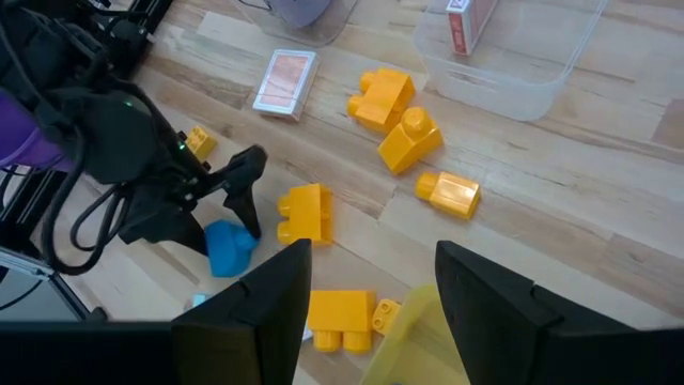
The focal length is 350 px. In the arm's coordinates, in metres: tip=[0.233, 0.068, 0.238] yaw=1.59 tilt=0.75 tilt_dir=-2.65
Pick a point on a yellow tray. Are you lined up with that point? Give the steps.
Yellow tray: pixel (417, 358)
Spot straight below the gripper: (459, 284)
Offset right in the picture ≈ -0.044 m
Offset up in the picture ≈ -0.068 m
Picture right, in the arm's axes = (cos(yaw), sin(yaw)) = (cos(1.59), sin(1.59)) = (-0.019, 1.000)
Picture up, in the arm's axes = (-sin(yaw), cos(yaw)) = (-1.000, -0.019)
Move = offset right · picture right + offset up · picture up = -0.044 · (-0.019, 1.000) + (-0.068) · (-1.000, -0.019) = (0.069, -0.043) m
Target = tip + move = (0.233, 0.068) + (0.069, -0.043) = (0.302, 0.025) m
Length of the move = √(0.069² + (-0.043)²) = 0.081 m
Lined up (within 0.02 m)? 0.081 ≥ 0.02, so no
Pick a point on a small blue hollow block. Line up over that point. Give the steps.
Small blue hollow block: pixel (231, 244)
Spot straight below the gripper: (459, 284)
Offset right in the picture ≈ -0.245 m
Offset up in the picture ≈ 0.048 m
Picture right, in the arm's axes = (cos(yaw), sin(yaw)) = (cos(1.59), sin(1.59)) = (-0.019, 1.000)
Picture up, in the arm's axes = (-sin(yaw), cos(yaw)) = (-1.000, -0.019)
Move = offset right · picture right + offset up · picture up = -0.245 · (-0.019, 1.000) + 0.048 · (-1.000, -0.019) = (-0.043, -0.246) m
Target = tip + move = (0.233, 0.068) + (-0.043, -0.246) = (0.190, -0.178) m
Length of the move = √((-0.043)² + (-0.246)²) = 0.250 m
Lined up before the move (within 0.02 m)? 0.250 ≥ 0.02, so no
